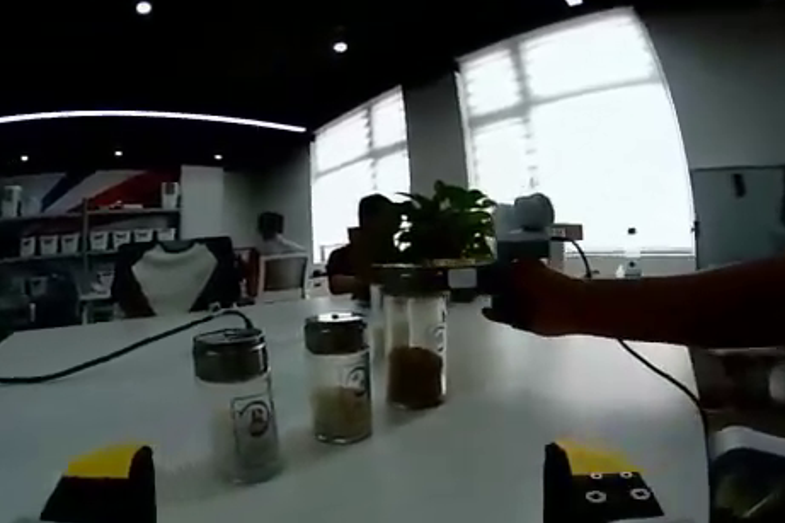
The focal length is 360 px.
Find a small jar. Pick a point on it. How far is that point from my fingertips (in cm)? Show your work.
Where the fingertips would meet: pixel (345, 431), depth: about 12.4 cm
Small jar: pixel (338, 355), depth: about 23.3 cm
Ahead = object depth - fingertip depth = 23.3 - 12.4 = 10.9 cm
Right of the fingertips: about -0.7 cm
Down from the fingertips: about -1.0 cm
Distance = sqrt(ahead^2 + right^2 + down^2) = sqrt(10.9^2 + (-0.7)^2 + (-1.0)^2) = 11.0 cm
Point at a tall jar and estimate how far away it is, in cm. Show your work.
Location: (414, 290)
Edge pixels: (385, 337), (445, 337)
Size in pixels = 445 - 385 = 60 px
Physical size: about 5.0 cm
Distance from the camera = focal length * physical size / size in pixels = 360 * 5.0 / 60 = 30.0 cm
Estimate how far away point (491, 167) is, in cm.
252.9
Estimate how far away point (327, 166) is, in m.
4.148
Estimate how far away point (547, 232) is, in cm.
34.1
